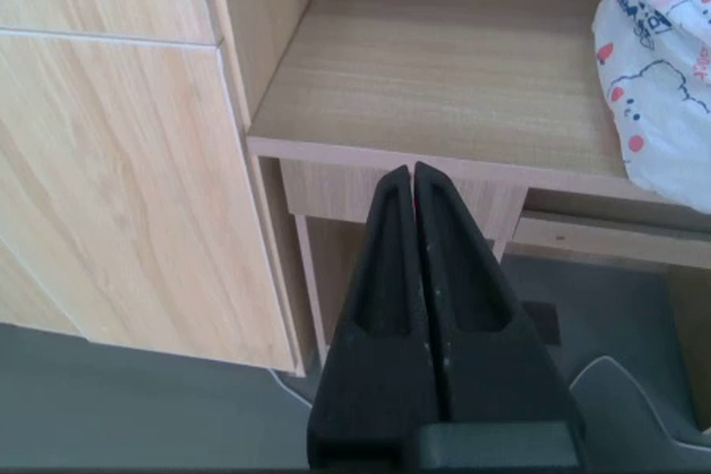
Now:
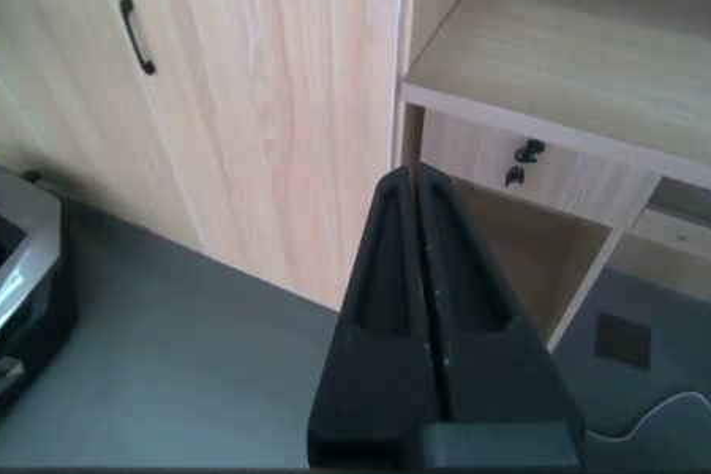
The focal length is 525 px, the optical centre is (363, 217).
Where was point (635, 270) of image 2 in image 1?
[531, 250]
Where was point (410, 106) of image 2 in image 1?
[262, 159]
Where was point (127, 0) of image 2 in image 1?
out of view
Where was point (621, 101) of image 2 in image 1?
[475, 116]
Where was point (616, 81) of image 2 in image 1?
[468, 94]
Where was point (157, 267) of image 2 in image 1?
[33, 365]
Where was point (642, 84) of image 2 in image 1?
[492, 93]
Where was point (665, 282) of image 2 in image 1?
[559, 255]
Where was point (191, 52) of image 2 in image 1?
out of view
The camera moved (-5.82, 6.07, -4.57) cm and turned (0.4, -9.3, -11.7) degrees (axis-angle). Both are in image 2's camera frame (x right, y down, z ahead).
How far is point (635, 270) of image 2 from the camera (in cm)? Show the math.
In image 1: (531, 250)
Lens distortion: small
Corrected for the turn = (531, 250) rotated by (-0.4, 9.3, 11.7) degrees = (619, 301)
Shift in y = 301 - 270 = 31 px
Pixels from centre = 301 - 217 = 84 px
Depth = (focal length * move down - pixels from centre * move ahead) / shift = (525 * 6.07 - 84 * (-4.57)) / 31 = (3186.75 - (-383.88)) / 31 = 3570.63 / 31 = 115.2 cm
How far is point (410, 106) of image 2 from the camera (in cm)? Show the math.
In image 1: (262, 159)
Lens distortion: small
Corrected for the turn = (262, 159) rotated by (-0.4, 9.3, 11.7) degrees = (361, 153)
Shift in x = 361 - 410 = -49 px
Pixels from centre = 361 - 363 = -2 px
Depth = (focal length * move right - pixels from centre * move ahead) / shift = (525 * (-5.82) - (-2) * (-4.57)) / (-49) = (-3055.5 - 9.14) / (-49) = -3064.64 / (-49) = 62.5 cm
